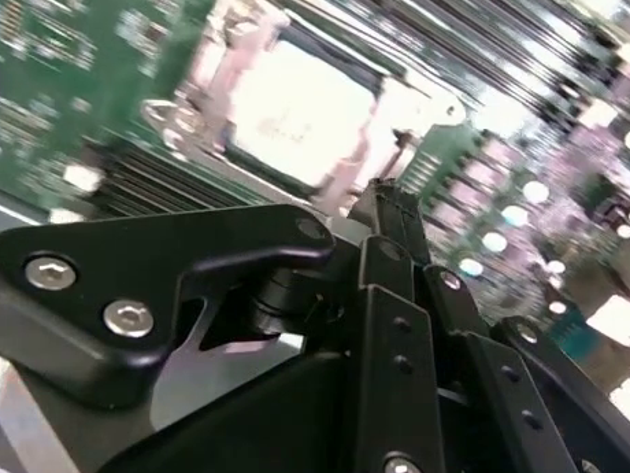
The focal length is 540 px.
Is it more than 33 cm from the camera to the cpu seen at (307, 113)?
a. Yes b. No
b

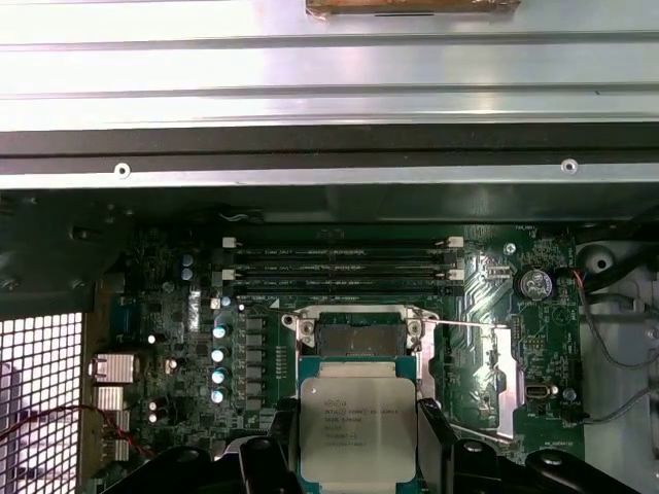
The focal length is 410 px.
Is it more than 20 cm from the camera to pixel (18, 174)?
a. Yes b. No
b

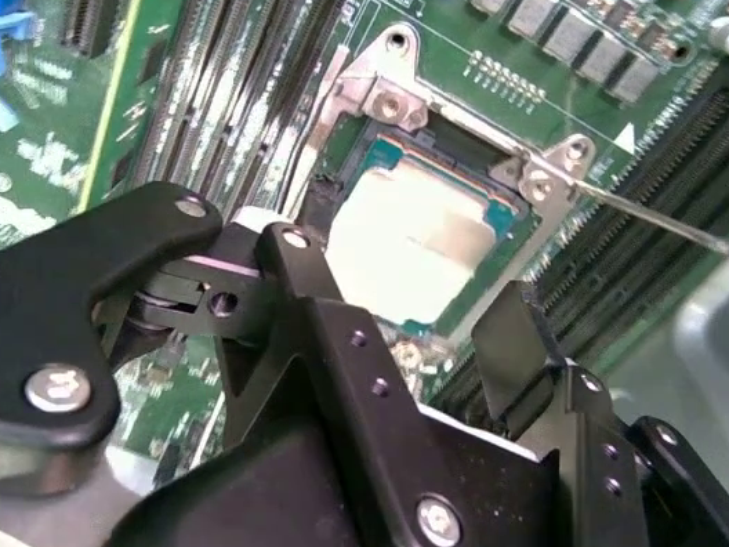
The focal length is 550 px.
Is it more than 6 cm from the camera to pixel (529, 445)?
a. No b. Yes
b

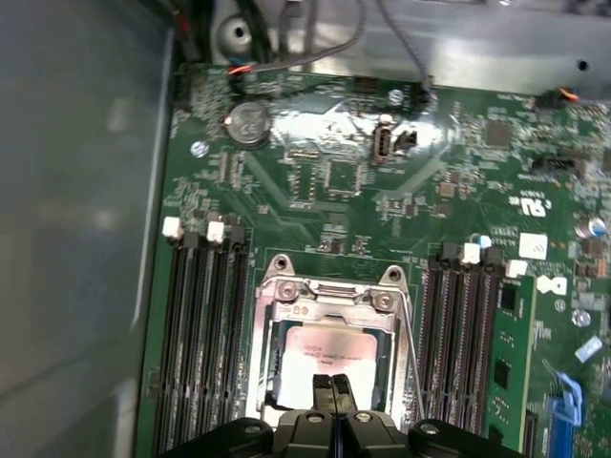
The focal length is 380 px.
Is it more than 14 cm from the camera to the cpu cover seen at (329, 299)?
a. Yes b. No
a

